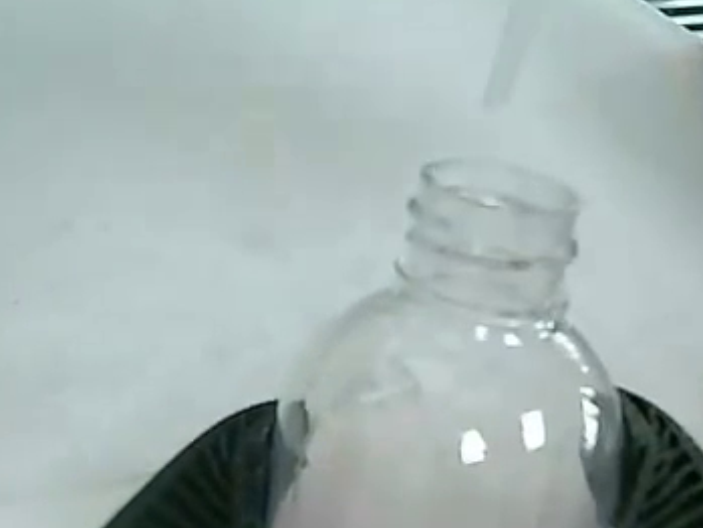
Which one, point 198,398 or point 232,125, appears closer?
point 198,398

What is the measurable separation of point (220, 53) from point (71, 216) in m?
0.136

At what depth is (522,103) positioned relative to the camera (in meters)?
0.441

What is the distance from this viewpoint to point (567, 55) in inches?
19.27

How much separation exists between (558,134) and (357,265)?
0.482 feet

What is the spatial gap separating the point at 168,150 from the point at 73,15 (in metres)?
0.112

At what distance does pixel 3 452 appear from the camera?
9.90 inches

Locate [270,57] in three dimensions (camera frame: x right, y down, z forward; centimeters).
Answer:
(-3.7, -9.7, 43.6)

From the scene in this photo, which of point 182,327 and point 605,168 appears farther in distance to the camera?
point 605,168

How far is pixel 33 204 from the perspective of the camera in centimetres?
33.1

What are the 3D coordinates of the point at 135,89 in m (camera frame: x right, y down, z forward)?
(-0.089, -0.073, 0.397)

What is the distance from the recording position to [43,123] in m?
0.367

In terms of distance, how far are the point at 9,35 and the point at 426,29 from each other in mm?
201

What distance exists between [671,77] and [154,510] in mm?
454

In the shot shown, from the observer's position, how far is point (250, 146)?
378mm

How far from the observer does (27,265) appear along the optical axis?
0.307 m

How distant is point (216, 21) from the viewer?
456mm

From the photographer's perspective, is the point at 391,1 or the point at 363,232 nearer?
the point at 363,232

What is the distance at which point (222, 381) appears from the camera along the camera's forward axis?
0.280 m

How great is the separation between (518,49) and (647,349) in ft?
0.738

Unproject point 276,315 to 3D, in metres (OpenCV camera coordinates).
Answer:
(-0.024, 0.017, 0.306)
